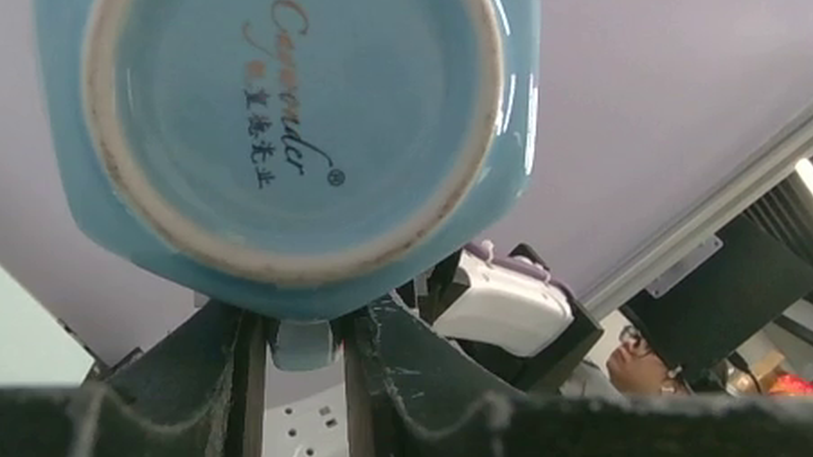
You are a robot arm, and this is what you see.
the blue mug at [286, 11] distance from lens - 0.08 m
